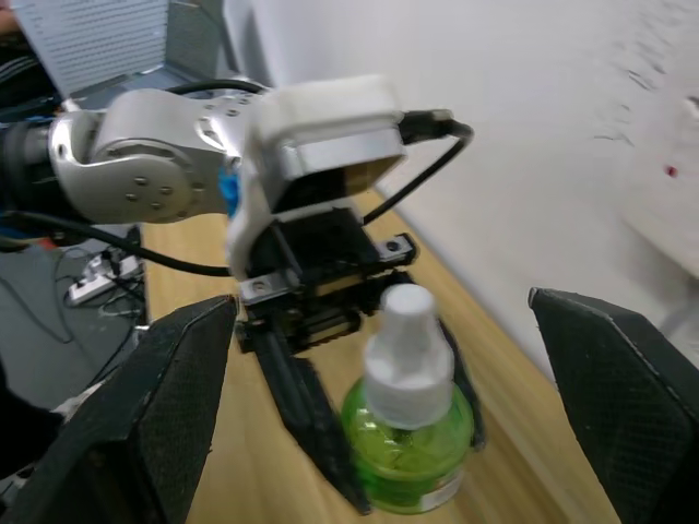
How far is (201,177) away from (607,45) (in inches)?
9.51

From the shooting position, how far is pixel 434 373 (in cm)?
14.1

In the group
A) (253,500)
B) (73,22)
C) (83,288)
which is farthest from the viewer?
(83,288)

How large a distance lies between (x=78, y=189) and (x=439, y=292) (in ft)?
1.04

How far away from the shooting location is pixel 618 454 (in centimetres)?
7.2

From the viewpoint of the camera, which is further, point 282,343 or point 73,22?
point 73,22

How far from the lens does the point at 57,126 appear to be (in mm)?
211

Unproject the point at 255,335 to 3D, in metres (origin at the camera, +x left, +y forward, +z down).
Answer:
(0.038, 0.170, 0.030)

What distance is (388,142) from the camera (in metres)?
0.13

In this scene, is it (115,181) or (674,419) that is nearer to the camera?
(674,419)

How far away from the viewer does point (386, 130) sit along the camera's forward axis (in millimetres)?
135

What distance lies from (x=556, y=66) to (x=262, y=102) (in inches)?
9.56

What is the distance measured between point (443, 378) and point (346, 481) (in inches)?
1.78

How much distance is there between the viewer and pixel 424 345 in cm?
14.0

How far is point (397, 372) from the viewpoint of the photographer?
0.471ft

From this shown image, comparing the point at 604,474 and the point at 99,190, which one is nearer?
the point at 604,474

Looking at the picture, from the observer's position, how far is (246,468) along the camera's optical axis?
1.036 ft

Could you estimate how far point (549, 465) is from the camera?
0.969ft

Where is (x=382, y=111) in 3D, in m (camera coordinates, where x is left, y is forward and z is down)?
(-0.010, 0.132, -0.046)

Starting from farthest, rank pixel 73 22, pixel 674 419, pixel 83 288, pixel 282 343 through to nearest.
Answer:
pixel 83 288
pixel 73 22
pixel 282 343
pixel 674 419

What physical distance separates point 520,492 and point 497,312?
0.529 ft

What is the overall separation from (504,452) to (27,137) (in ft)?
1.16

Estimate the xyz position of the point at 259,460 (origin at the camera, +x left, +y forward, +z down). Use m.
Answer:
(0.069, 0.319, 0.151)
